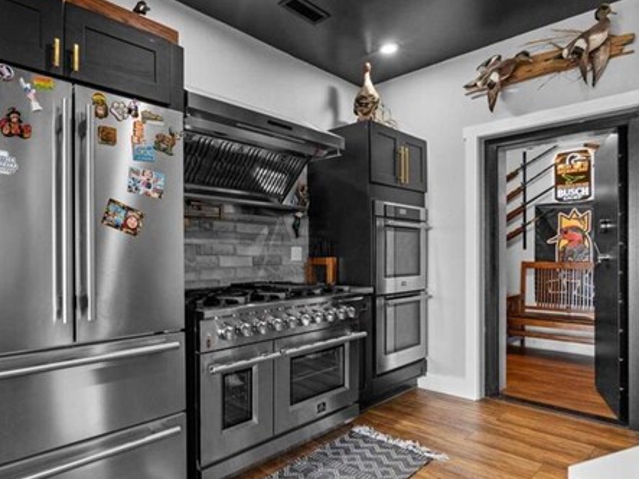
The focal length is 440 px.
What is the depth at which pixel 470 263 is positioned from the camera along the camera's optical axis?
12.2ft

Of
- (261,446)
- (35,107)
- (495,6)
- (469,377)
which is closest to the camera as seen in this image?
(35,107)

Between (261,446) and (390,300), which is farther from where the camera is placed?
(390,300)

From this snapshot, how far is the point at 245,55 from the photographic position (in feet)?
10.9

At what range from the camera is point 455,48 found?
3704 mm

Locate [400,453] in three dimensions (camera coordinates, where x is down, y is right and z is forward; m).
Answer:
(1.28, 0.47, 2.62)

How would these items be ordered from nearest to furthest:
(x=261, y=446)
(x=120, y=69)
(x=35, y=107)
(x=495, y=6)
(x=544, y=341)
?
(x=35, y=107)
(x=120, y=69)
(x=261, y=446)
(x=495, y=6)
(x=544, y=341)

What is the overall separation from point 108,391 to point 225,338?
623 millimetres

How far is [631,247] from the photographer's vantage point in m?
3.16

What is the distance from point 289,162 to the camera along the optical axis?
331 cm

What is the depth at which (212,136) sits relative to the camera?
8.65ft

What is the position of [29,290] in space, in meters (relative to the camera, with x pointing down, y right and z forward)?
(0.18, -1.03, 1.44)

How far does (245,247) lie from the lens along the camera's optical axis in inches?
128

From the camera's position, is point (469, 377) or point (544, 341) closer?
point (469, 377)

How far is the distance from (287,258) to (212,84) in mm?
1443

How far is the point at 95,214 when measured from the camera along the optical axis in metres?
1.62

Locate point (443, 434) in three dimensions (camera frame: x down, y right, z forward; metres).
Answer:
(1.29, 0.80, 2.93)

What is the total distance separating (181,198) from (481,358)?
284 centimetres

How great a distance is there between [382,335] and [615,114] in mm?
2207

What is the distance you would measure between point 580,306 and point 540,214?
4.08ft

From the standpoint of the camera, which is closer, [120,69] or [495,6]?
[120,69]

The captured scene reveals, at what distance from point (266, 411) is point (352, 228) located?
1583 mm

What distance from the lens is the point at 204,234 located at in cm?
295
